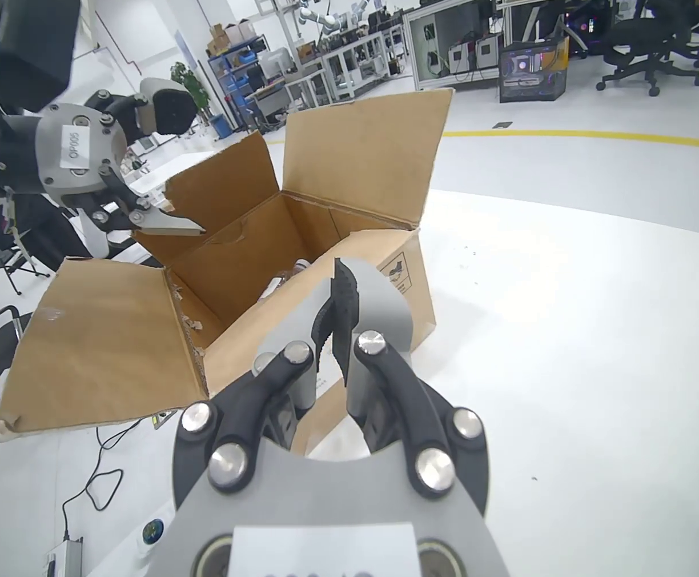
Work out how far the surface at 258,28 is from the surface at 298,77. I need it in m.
About 1.690 metres.
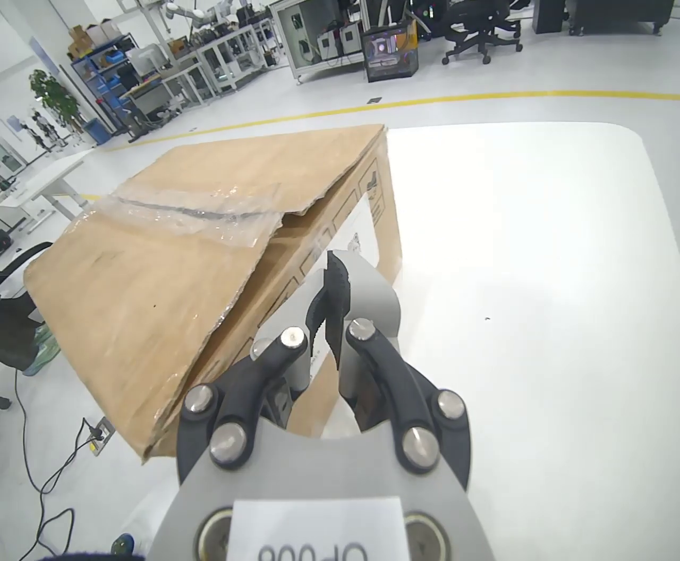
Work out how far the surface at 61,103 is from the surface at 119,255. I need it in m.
About 7.427 metres.
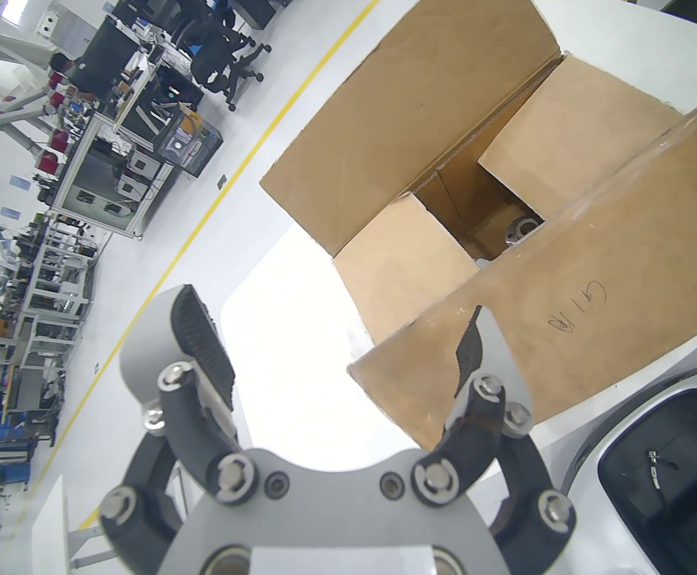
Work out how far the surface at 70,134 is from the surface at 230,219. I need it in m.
About 2.456 metres.
